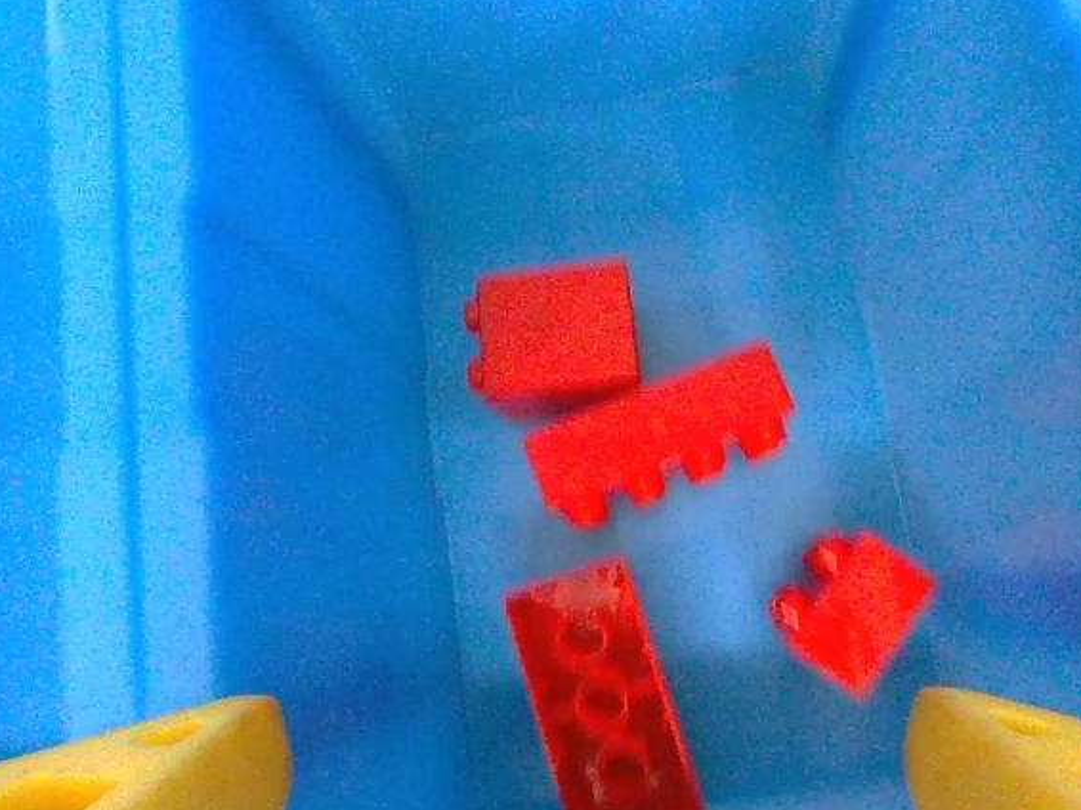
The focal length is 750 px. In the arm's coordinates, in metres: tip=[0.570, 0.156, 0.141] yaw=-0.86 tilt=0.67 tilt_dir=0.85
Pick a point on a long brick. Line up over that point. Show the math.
Long brick: pixel (602, 705)
Spot straight below the gripper: (637, 674)
Error right in the picture ≈ -0.009 m
Error up in the picture ≈ -0.007 m
Picture right, in the arm's axes = (cos(yaw), sin(yaw)) = (cos(-0.86), sin(-0.86)) = (0.652, -0.758)
Picture up, in the arm's axes = (-sin(yaw), cos(yaw)) = (0.758, 0.652)
Move = error right * picture right + error up * picture up = -0.009 * (0.652, -0.758) + (-0.007) * (0.758, 0.652) = (-0.011, 0.002) m
Target = tip + move = (0.570, 0.156) + (-0.011, 0.002) = (0.559, 0.158) m
Distance to move = sqrt((-0.011)^2 + 0.002^2) = 0.011 m
Lined up before the move (within 0.02 m)? 0.011 < 0.02, so yes
